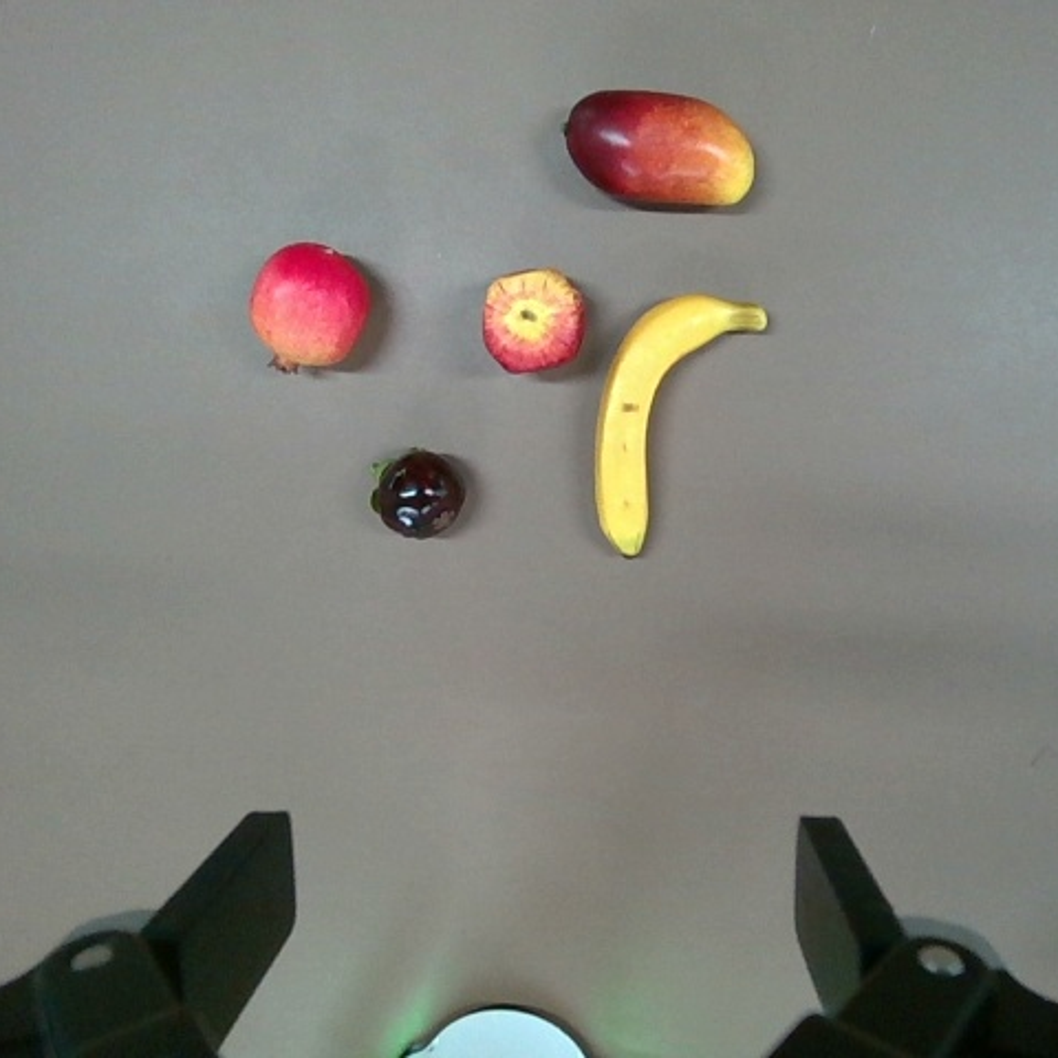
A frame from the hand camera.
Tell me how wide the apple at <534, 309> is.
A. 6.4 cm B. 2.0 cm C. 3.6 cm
A.
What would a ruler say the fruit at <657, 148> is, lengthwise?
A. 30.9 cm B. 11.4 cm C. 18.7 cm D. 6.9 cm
B.
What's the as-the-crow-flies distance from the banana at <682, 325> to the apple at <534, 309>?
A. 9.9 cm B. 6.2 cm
A.
